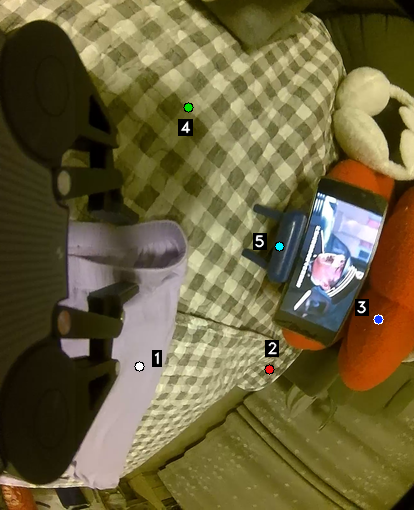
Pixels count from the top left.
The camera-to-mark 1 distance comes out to 21 centimetres.
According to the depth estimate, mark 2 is 52 centimetres from the camera.
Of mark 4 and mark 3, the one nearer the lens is mark 4.
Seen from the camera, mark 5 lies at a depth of 22 centimetres.
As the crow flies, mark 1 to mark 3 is 29 centimetres.
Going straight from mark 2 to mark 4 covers 58 centimetres.
